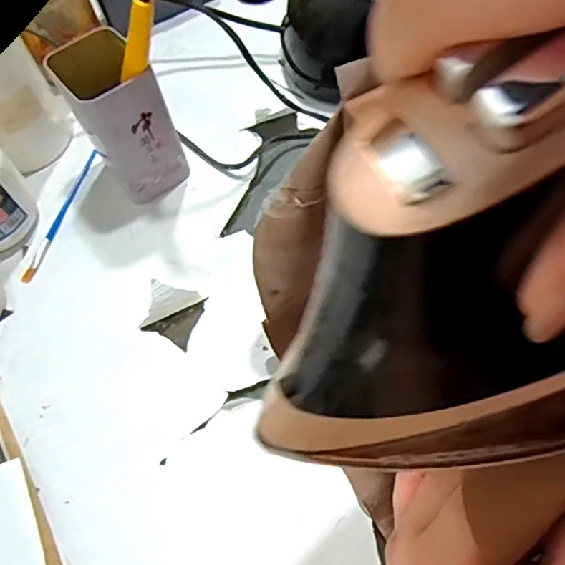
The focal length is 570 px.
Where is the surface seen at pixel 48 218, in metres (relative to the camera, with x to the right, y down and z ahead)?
(-0.206, -0.057, 0.502)

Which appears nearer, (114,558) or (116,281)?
(114,558)

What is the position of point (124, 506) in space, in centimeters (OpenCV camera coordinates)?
(-10.1, 14.4, 36.7)

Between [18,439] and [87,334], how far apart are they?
86 mm

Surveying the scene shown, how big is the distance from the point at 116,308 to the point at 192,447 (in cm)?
12.8

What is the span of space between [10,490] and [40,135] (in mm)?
300

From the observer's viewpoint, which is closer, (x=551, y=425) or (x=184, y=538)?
(x=551, y=425)

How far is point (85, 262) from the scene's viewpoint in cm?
46.6

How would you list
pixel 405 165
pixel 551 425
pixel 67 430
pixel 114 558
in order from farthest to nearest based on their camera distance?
pixel 67 430, pixel 114 558, pixel 551 425, pixel 405 165

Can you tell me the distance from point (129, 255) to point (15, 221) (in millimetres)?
95

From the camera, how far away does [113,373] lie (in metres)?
0.415

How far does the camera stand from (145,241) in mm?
470

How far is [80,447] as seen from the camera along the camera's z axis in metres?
0.390

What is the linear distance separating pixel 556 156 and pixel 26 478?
15.07 inches

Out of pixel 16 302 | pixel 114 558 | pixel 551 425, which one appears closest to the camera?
pixel 551 425

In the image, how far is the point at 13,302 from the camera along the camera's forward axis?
454 millimetres

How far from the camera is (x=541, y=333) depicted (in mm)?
126

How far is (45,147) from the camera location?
1.676 feet

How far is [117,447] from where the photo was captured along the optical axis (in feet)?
1.273

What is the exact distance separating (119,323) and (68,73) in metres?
0.199

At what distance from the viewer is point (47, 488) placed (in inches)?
14.86

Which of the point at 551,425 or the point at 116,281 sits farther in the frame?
the point at 116,281

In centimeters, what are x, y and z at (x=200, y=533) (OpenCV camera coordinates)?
(-5.1, 15.7, 35.6)
